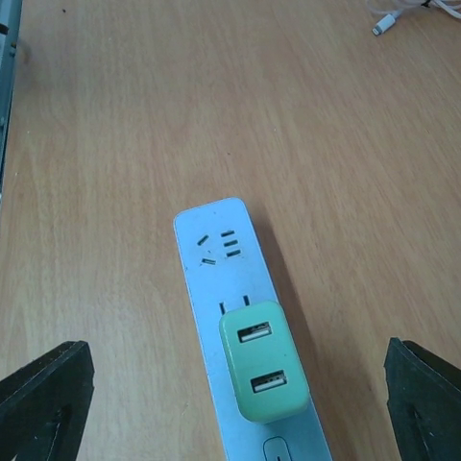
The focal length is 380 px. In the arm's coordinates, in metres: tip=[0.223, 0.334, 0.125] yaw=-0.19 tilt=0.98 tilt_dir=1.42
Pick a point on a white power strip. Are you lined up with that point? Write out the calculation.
White power strip: at (224, 264)
Going straight down, the gripper lands at: (246, 385)
Offset right in the image ≈ -0.013 m
Offset up in the image ≈ 0.067 m
Image right, in the arm's axes = (cos(yaw), sin(yaw)) = (cos(-0.19), sin(-0.19)) = (0.982, -0.189)
Image up, in the arm's axes = (-sin(yaw), cos(yaw)) = (0.189, 0.982)
Move = offset right × image right + offset up × image up = -0.013 × (0.982, -0.189) + 0.067 × (0.189, 0.982) = (0.000, 0.068) m
New position = tip + move = (0.223, 0.334) + (0.000, 0.068) = (0.223, 0.402) m
Distance to move = √(0.000² + 0.068²) = 0.068 m
Lined up (within 0.02 m)? 0.068 ≥ 0.02, so no
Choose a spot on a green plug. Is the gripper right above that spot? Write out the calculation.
Green plug: at (269, 379)
Going straight down, the gripper lands at: (246, 385)
Offset right in the image ≈ 0.009 m
Offset up in the image ≈ 0.002 m
Image right, in the arm's axes = (cos(yaw), sin(yaw)) = (cos(-0.19), sin(-0.19)) = (0.982, -0.189)
Image up, in the arm's axes = (-sin(yaw), cos(yaw)) = (0.189, 0.982)
Move = offset right × image right + offset up × image up = 0.009 × (0.982, -0.189) + 0.002 × (0.189, 0.982) = (0.009, 0.000) m
New position = tip + move = (0.223, 0.334) + (0.009, 0.000) = (0.232, 0.334) m
Distance to move = √(0.009² + 0.000²) = 0.009 m
Lined up (within 0.02 m)? 0.009 < 0.02, so yes
